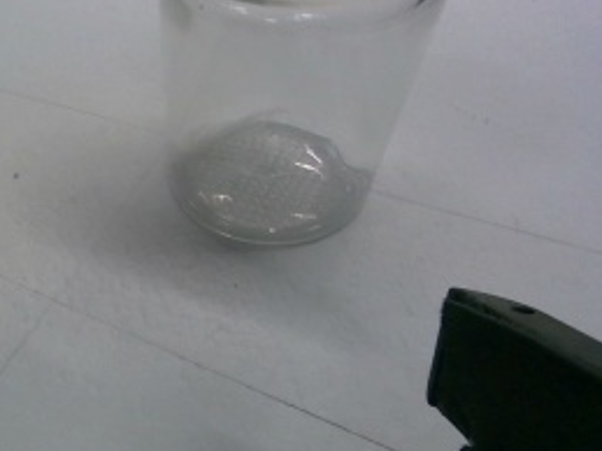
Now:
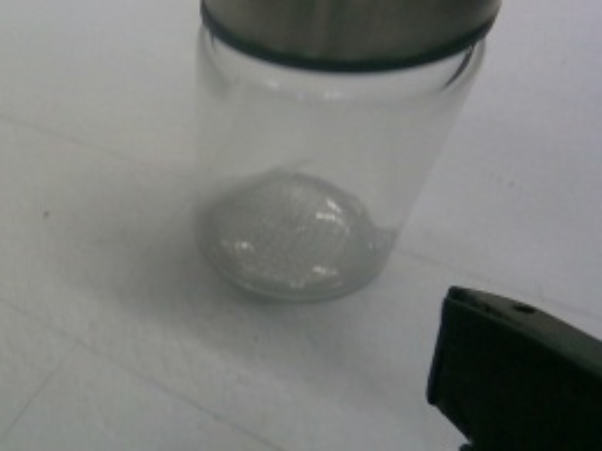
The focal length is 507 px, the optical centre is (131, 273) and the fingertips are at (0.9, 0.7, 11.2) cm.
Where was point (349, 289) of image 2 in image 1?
[329, 231]
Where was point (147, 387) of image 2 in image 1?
[127, 340]
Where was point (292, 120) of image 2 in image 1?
[262, 57]
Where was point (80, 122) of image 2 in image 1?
[46, 81]
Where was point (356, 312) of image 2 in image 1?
[336, 254]
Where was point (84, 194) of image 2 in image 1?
[54, 153]
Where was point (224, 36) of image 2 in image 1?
out of view
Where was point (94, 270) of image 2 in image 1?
[67, 229]
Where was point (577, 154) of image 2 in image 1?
[549, 88]
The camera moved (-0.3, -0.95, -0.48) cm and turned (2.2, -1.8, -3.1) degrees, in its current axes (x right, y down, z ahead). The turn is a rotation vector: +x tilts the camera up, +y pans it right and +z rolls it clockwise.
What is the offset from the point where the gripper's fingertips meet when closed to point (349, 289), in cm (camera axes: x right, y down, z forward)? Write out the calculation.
Same point in image 1: (329, 231)
Lens distortion: small
Without the rotation = (329, 231) rotated by (-2.2, 1.8, 3.1) degrees = (349, 261)
Parallax in y = 261 - 289 = -28 px
Pixels from centre = 261 - 273 = -12 px
Depth = (focal length * move down - pixels from centre * move ahead) / parallax = (507 * (-0.95) - (-12) * (-0.48)) / (-28) = (-481.65 - 5.76) / (-28) = -487.41 / (-28) = 17.4 cm
Right of the camera = (x - centre x) * depth / focal length = (349 - 131) * 17.4 / 507 = 7.5 cm
Down from the camera = (y - centre y) * depth / focal length = (289 - 273) * 17.4 / 507 = 0.5 cm
Offset = (right, down, depth) - fingertips = (7.5, 0.5, 17.4) - (0.9, 0.7, 11.2) = (6.6, -0.2, 6.2) cm
If I closed now, would that point be between the fingertips? no
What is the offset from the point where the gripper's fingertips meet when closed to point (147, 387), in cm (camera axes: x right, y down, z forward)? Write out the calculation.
Same point in image 1: (127, 340)
Lens distortion: small
Without the rotation = (127, 340) rotated by (-2.2, 1.8, 3.1) degrees = (139, 360)
Parallax in y = 360 - 387 = -27 px
Pixels from centre = 360 - 273 = 87 px
Depth = (focal length * move down - pixels from centre * move ahead) / parallax = (507 * (-0.95) - 87 * (-0.48)) / (-27) = (-481.65 - (-41.76)) / (-27) = -439.89 / (-27) = 16.3 cm
Right of the camera = (x - centre x) * depth / focal length = (147 - 131) * 16.3 / 507 = 0.5 cm
Down from the camera = (y - centre y) * depth / focal length = (387 - 273) * 16.3 / 507 = 3.7 cm
Offset = (right, down, depth) - fingertips = (0.5, 3.7, 16.3) - (0.9, 0.7, 11.2) = (-0.4, 3.0, 5.1) cm
If I closed now, would that point be between the fingertips? no
